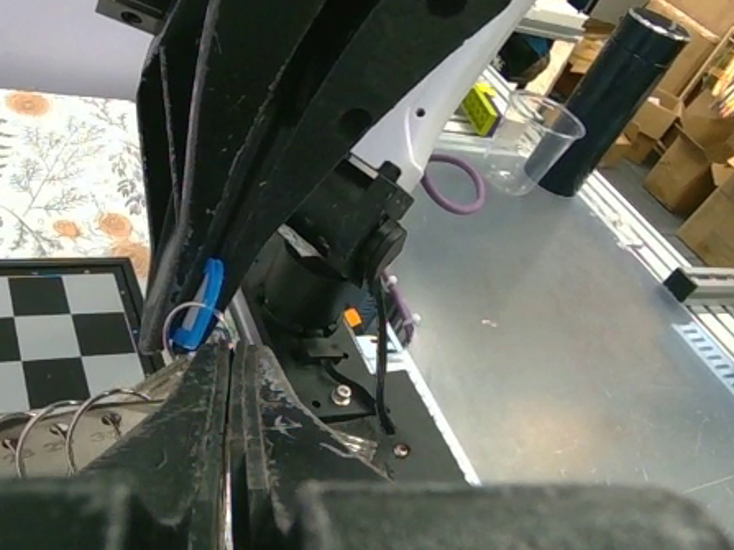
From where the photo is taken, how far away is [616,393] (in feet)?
2.10

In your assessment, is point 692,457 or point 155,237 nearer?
point 155,237

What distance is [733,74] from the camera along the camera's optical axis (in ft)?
10.82

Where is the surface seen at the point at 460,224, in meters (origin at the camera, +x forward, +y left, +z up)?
(0.744, -0.091, 0.052)

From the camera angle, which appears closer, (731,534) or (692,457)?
(731,534)

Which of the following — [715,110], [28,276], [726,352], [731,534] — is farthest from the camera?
[715,110]

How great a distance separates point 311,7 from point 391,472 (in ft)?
1.26

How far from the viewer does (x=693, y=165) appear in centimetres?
318.3

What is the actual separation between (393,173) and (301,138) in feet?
0.94

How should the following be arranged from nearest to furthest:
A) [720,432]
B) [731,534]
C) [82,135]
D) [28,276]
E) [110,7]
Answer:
1. [110,7]
2. [28,276]
3. [731,534]
4. [82,135]
5. [720,432]

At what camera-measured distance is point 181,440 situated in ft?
0.29

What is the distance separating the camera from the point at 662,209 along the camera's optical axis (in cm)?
324.4

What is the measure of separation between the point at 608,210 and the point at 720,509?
0.41 m

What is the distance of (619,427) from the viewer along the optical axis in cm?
60.6

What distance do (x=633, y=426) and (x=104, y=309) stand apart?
43.3cm

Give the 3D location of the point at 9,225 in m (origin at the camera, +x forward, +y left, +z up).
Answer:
(0.489, 0.266, 0.037)

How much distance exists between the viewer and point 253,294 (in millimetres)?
524

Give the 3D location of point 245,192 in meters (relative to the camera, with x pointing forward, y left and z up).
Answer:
(0.158, 0.028, 0.019)

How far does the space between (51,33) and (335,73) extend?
23.25 inches

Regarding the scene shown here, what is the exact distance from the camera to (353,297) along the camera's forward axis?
523mm

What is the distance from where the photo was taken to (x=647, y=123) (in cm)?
351.2

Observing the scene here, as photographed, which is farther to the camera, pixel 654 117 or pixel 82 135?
pixel 654 117

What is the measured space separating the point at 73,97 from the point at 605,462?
1.834ft
